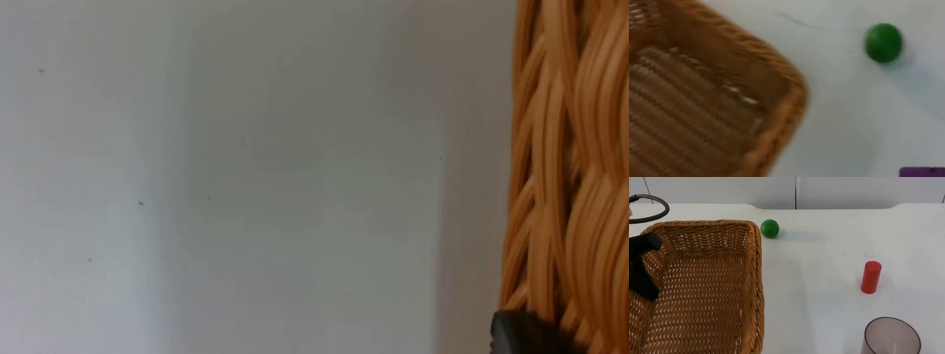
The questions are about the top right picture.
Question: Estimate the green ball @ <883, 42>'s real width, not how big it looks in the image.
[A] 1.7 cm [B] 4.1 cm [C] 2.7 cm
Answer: [B]

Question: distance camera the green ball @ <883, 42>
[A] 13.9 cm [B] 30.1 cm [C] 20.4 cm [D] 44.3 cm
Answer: [D]

